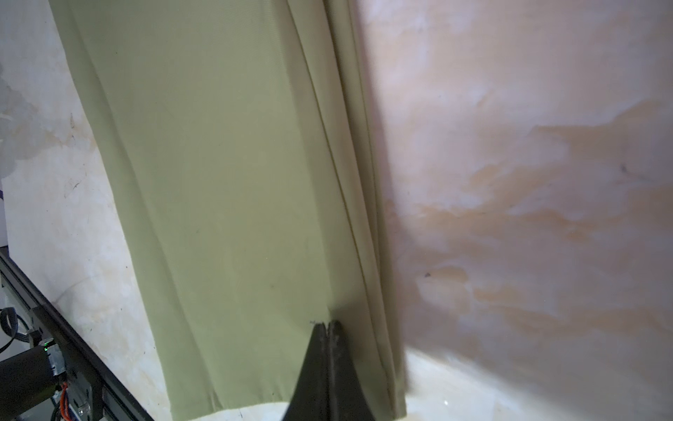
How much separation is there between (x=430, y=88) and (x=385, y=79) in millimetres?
19

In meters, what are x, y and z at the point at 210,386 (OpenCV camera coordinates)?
(-0.084, 0.126, 0.171)

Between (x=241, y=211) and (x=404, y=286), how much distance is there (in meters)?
0.087

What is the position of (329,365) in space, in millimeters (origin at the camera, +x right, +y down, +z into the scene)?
(1, 46, 70)

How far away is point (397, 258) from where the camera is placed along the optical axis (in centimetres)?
10.6

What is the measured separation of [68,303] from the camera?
1.007ft

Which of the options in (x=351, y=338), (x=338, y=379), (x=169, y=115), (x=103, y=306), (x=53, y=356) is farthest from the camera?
(x=53, y=356)

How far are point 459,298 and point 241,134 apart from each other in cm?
12.0

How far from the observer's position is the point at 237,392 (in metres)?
0.153

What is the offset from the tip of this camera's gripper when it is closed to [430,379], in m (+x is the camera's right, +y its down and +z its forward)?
(0.047, 0.024, 0.010)

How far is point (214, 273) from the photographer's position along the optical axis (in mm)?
144

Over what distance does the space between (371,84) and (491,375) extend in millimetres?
121

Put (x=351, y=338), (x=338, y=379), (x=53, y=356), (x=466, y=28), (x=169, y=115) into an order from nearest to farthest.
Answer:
(x=338, y=379)
(x=466, y=28)
(x=351, y=338)
(x=169, y=115)
(x=53, y=356)

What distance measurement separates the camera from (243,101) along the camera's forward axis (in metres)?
0.114

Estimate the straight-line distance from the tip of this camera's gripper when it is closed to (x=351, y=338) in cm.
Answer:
2.5

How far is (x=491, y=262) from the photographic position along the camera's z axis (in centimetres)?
9.0

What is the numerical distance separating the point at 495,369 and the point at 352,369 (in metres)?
0.066

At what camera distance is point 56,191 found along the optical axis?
0.941 feet

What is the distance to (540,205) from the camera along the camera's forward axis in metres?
0.082

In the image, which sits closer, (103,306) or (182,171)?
(182,171)

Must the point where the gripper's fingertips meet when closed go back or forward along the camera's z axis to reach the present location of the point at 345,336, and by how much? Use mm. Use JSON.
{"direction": "forward", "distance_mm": 19}

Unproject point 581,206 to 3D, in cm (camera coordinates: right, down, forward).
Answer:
(8.3, 0.2, 7.7)

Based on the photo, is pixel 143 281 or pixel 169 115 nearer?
pixel 169 115

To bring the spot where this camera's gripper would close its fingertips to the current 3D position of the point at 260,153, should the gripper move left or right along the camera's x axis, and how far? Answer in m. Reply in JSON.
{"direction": "left", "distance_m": 0.031}

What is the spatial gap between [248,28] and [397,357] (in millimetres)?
156

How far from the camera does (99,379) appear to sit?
0.902ft

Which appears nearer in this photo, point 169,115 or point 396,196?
point 396,196
